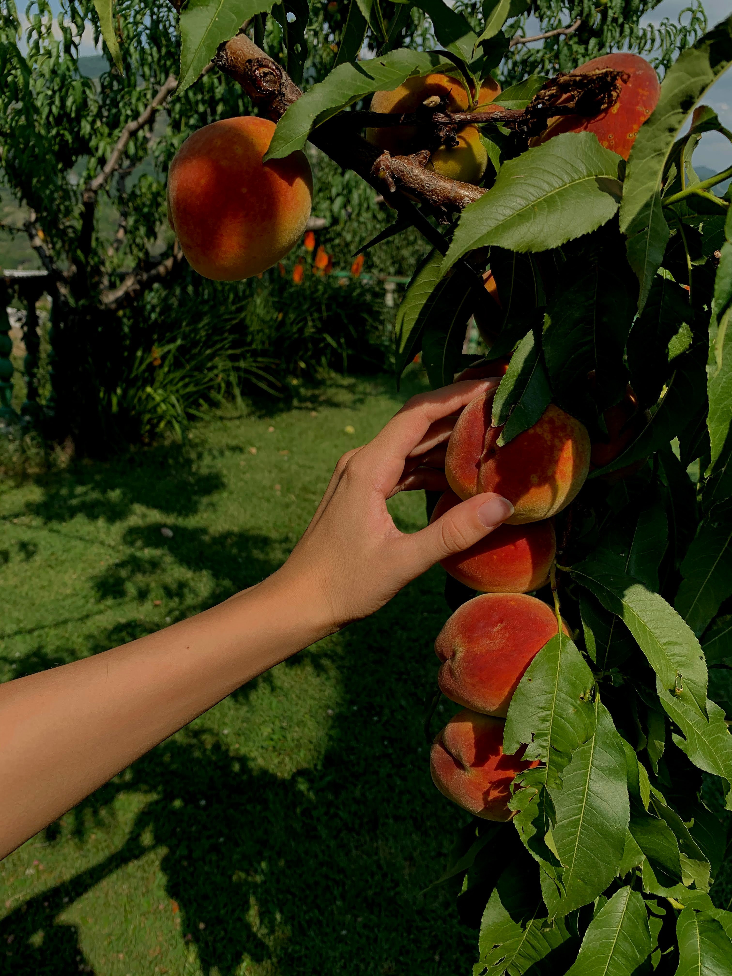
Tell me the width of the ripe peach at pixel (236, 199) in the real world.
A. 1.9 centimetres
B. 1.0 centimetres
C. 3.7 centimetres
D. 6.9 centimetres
D.

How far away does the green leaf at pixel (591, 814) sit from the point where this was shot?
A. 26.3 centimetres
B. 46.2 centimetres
B.

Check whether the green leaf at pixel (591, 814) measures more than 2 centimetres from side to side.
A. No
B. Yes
B.

